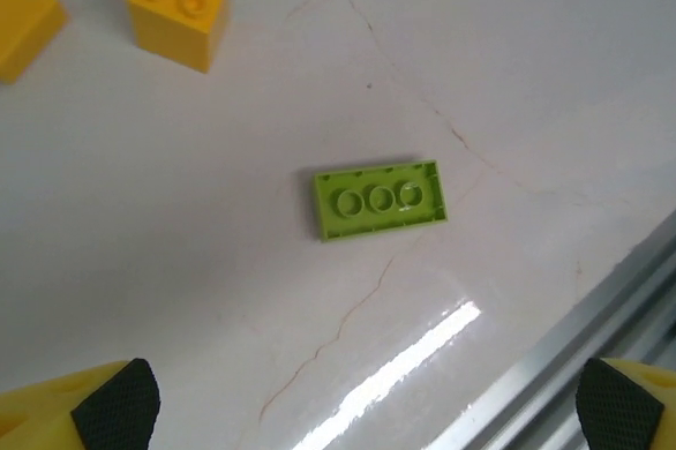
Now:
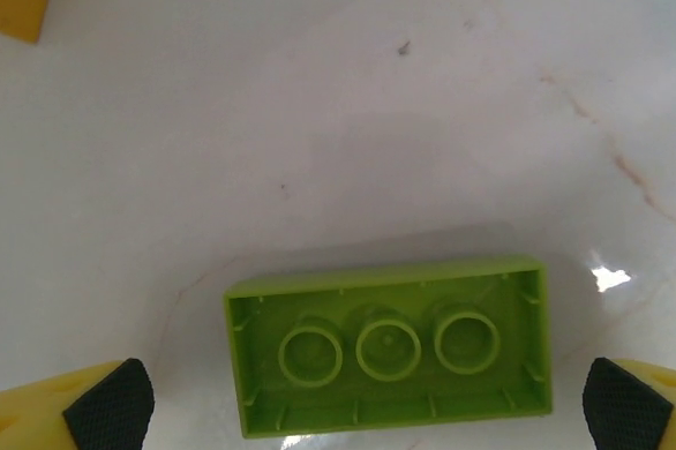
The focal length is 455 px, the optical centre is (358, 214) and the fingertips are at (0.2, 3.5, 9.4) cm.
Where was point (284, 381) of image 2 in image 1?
[337, 220]
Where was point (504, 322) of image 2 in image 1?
[425, 186]
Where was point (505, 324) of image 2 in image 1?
[425, 186]
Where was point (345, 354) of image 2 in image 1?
[364, 203]
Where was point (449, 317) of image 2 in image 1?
[404, 185]
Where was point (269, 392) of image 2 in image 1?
[331, 225]
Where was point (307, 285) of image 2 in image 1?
[350, 169]
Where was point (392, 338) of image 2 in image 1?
[383, 194]
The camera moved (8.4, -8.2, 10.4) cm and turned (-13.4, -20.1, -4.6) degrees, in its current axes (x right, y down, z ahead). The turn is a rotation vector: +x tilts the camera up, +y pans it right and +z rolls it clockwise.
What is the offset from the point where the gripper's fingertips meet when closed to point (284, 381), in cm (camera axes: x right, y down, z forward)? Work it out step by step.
In image 1: (337, 220)
Lens distortion: small
With the camera's turn undone = (337, 220) rotated by (13.4, 20.1, 4.6) degrees = (507, 114)
Parallax in y = 114 - 381 = -267 px
Pixels from centre = 114 - 214 = -100 px
Depth = (focal length * move down - pixels from centre * move ahead) / parallax = (455 * (-8.2) - (-100) * 10.4) / (-267) = (-3731 - (-1040)) / (-267) = -2691 / (-267) = 10.1 cm
Right of the camera = (x - centre x) * depth / focal length = (284 - 358) * 10.1 / 455 = -1.6 cm
Down from the camera = (y - centre y) * depth / focal length = (381 - 214) * 10.1 / 455 = 3.7 cm
From the fingertips = (right, down, depth) - fingertips = (-1.6, 3.7, 10.1) - (0.2, 3.5, 9.4) = (-1.8, 0.2, 0.7) cm
Would the fingertips close on that exact spot? maybe
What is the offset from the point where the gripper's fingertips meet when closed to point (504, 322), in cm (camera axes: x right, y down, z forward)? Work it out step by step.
In image 1: (425, 186)
Lens distortion: small
With the camera's turn undone = (425, 186) rotated by (13.4, 20.1, 4.6) degrees = (620, 77)
Parallax in y = 77 - 322 = -245 px
Pixels from centre = 77 - 214 = -137 px
Depth = (focal length * move down - pixels from centre * move ahead) / parallax = (455 * (-8.2) - (-137) * 10.4) / (-245) = (-3731 - (-1424.8)) / (-245) = -2306.2 / (-245) = 9.4 cm
Right of the camera = (x - centre x) * depth / focal length = (504 - 358) * 9.4 / 455 = 3.0 cm
Down from the camera = (y - centre y) * depth / focal length = (322 - 214) * 9.4 / 455 = 2.2 cm
From the fingertips = (right, down, depth) - fingertips = (3.0, 2.2, 9.4) - (0.2, 3.5, 9.4) = (2.8, -1.3, 0.0) cm
Would the fingertips close on that exact spot? maybe
